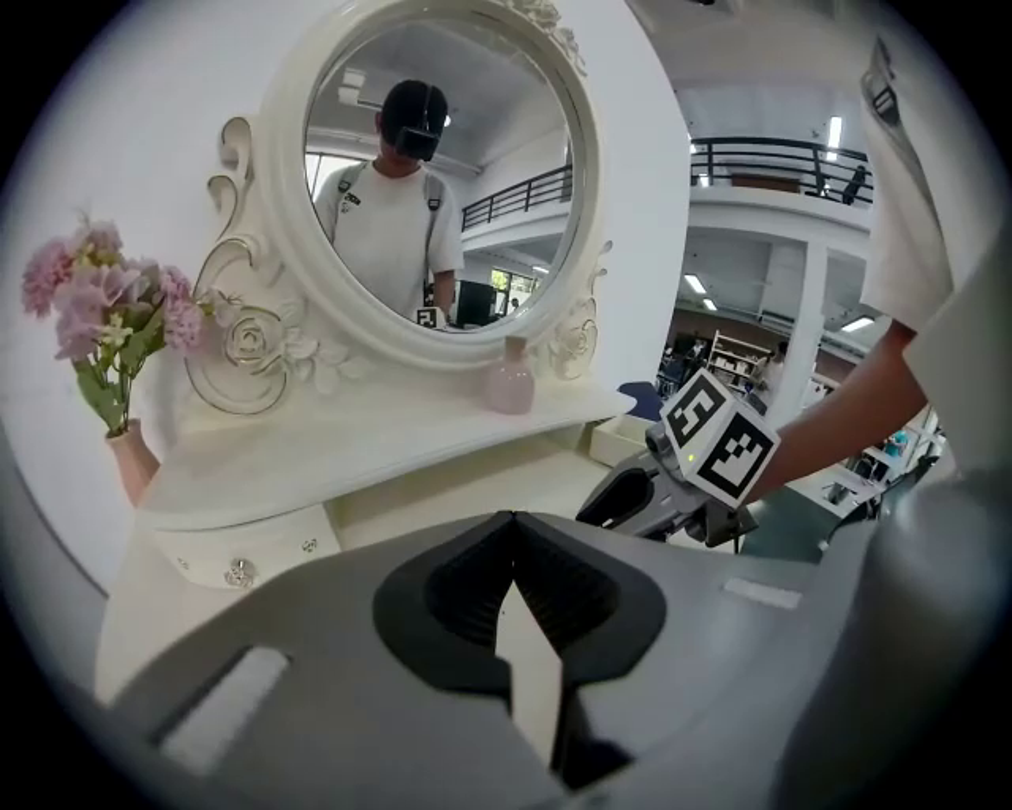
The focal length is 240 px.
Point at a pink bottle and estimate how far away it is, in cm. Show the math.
Location: (508, 378)
Edges: (486, 375), (533, 375)
Size in pixels = 533 - 486 = 47 px
Actual size: about 6.7 cm
Distance = focal length * actual size / size in pixels = 240 * 6.7 / 47 = 34.2 cm
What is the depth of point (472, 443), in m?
0.255
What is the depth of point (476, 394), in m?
0.347
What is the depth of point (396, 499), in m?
0.264
